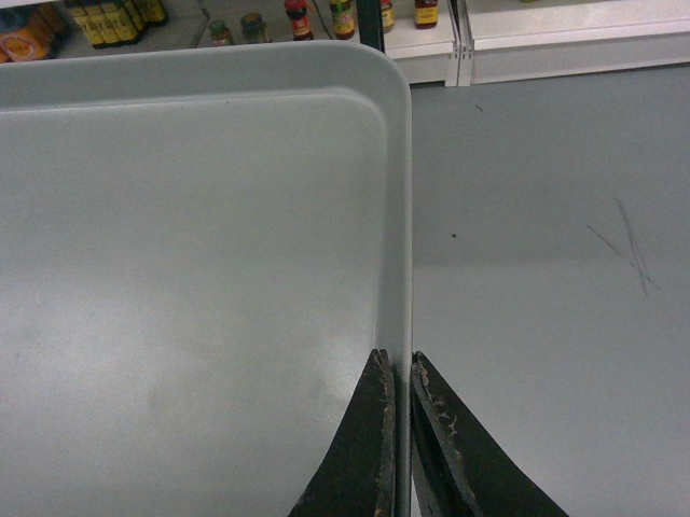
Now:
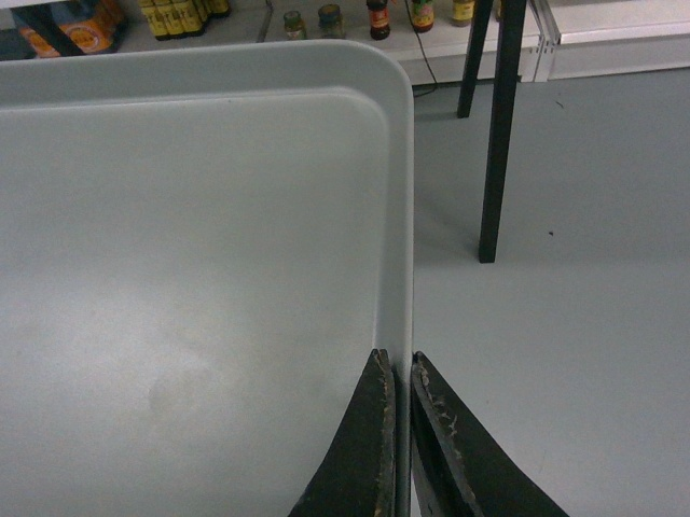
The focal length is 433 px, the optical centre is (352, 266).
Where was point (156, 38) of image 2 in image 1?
[93, 46]
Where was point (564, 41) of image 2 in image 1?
[477, 47]
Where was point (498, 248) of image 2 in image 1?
hidden
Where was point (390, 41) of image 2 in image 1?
hidden
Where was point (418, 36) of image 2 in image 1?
[341, 43]
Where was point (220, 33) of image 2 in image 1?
[156, 41]
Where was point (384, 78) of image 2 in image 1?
moved
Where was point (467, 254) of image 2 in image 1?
hidden
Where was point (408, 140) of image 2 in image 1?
moved
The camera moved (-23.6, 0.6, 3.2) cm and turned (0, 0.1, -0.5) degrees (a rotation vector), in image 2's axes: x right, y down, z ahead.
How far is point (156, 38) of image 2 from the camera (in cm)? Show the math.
In image 1: (93, 46)
Lens distortion: small
Corrected for the turn = (93, 46) rotated by (0, -0.1, 0.5) degrees = (94, 44)
Disparity in x = 94 − 156 = -62 px
Pixels from centre = 94 − 352 = -258 px
Depth = (focal length × move right − pixels from centre × move ahead) / disparity = (433 × (-23.6) − (-258) × 3.2) / (-62) = (-10218.8 − (-825.6)) / (-62) = -9393.2 / (-62) = 151.5 cm
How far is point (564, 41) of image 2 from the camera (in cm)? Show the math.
In image 1: (477, 47)
Lens distortion: small
Corrected for the turn = (477, 47) rotated by (0, -0.1, 0.5) degrees = (478, 48)
Disparity in x = 478 − 564 = -86 px
Pixels from centre = 478 − 352 = 126 px
Depth = (focal length × move right − pixels from centre × move ahead) / disparity = (433 × (-23.6) − 126 × 3.2) / (-86) = (-10218.8 − 403.2) / (-86) = -10622 / (-86) = 123.5 cm
